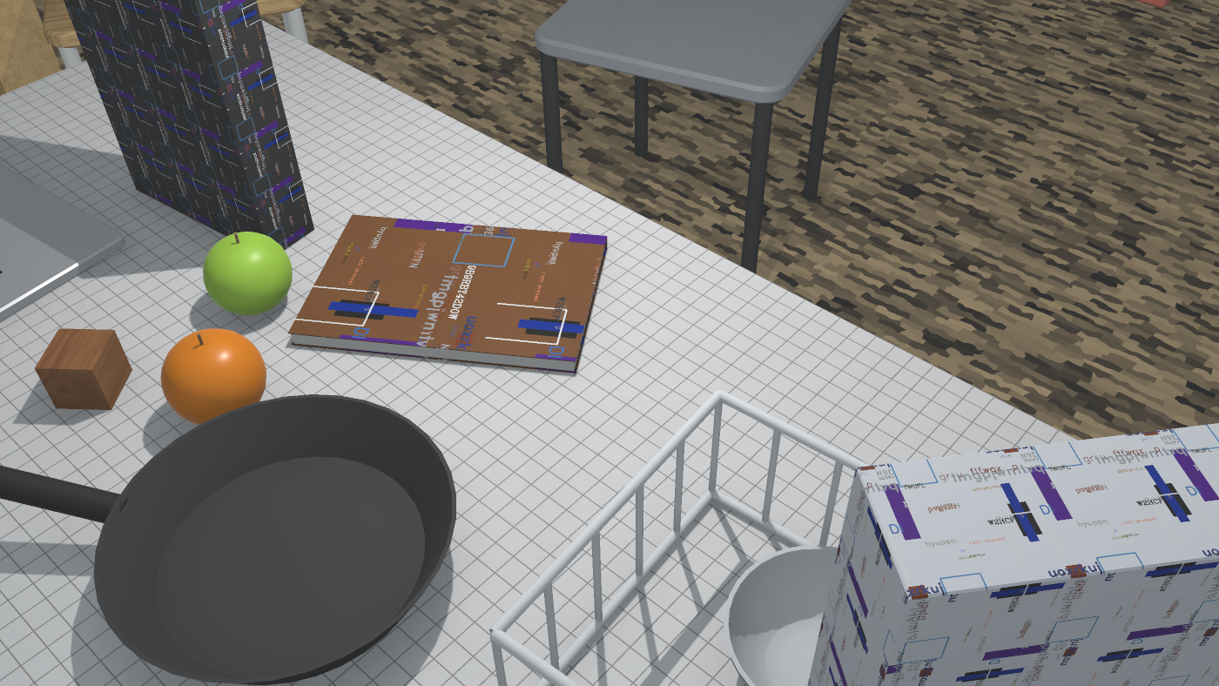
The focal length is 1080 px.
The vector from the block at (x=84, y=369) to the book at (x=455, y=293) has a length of 0.30 m.
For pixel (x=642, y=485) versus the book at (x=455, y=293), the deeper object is the book at (x=455, y=293).
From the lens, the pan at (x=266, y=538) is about 0.77 m away.
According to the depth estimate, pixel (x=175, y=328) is 0.94 m from the camera.
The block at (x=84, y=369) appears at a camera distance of 0.84 m.
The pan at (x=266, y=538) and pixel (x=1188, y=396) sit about 1.58 m from each other.
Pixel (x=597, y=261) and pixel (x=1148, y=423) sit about 1.19 m from each other.
